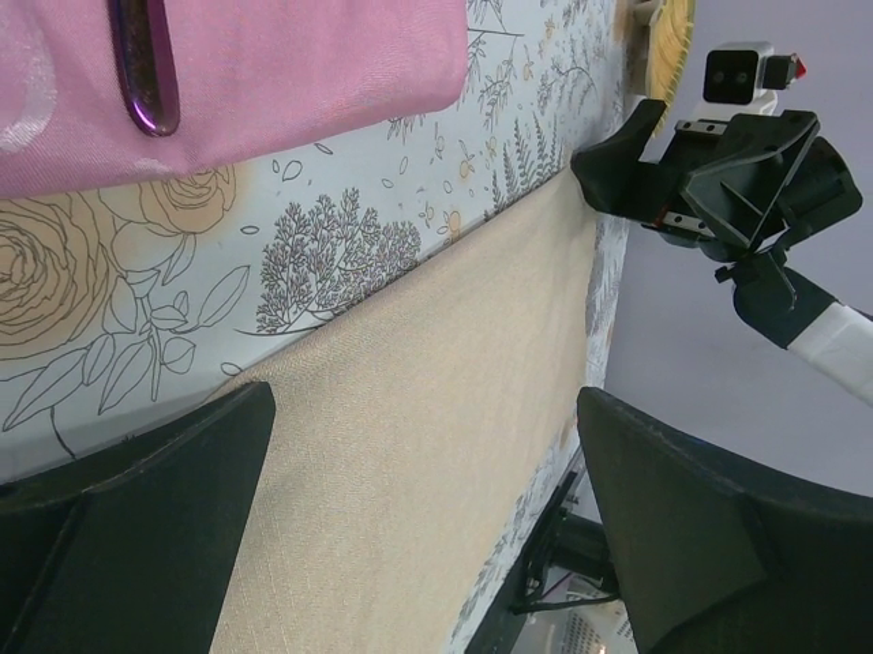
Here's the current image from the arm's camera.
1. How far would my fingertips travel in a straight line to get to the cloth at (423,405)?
~10.2 cm
